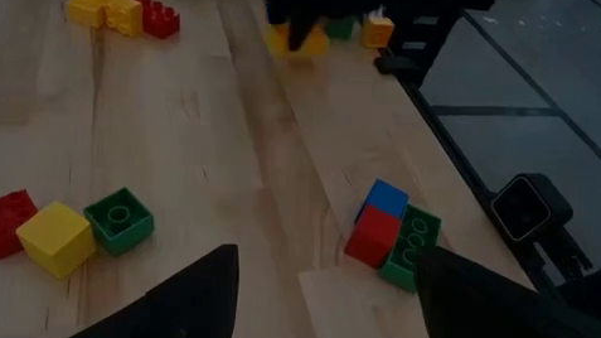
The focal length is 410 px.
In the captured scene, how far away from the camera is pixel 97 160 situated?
1.056 ft

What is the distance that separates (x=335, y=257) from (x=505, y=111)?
2.333 metres

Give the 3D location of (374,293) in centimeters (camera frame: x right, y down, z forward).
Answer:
(5.5, 9.2, 29.7)

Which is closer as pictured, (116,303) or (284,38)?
(116,303)

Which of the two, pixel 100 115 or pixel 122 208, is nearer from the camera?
pixel 122 208

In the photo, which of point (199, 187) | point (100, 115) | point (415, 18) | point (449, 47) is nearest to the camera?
point (199, 187)

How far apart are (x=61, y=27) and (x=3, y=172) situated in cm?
20.3

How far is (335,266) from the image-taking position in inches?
12.01

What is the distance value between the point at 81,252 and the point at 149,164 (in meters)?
0.096

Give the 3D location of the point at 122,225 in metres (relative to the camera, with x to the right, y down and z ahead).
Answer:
(-0.117, 0.037, 0.264)

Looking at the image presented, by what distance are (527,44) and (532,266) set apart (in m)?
3.210

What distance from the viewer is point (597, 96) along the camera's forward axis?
2.720m

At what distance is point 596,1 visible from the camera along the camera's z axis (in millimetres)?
4096

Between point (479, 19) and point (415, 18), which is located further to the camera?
point (479, 19)

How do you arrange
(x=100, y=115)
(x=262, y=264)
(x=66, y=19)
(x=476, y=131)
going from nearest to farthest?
(x=262, y=264), (x=100, y=115), (x=66, y=19), (x=476, y=131)

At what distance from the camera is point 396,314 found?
0.948 feet

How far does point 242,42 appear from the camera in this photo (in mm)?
486

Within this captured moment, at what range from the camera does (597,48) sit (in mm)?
3292

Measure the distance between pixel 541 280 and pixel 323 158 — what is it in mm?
213

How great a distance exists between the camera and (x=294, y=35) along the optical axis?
0.430 m

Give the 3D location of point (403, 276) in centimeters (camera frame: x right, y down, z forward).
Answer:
(7.5, 7.9, 29.3)

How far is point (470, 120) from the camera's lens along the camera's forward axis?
2176 mm

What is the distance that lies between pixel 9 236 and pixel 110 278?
65 mm
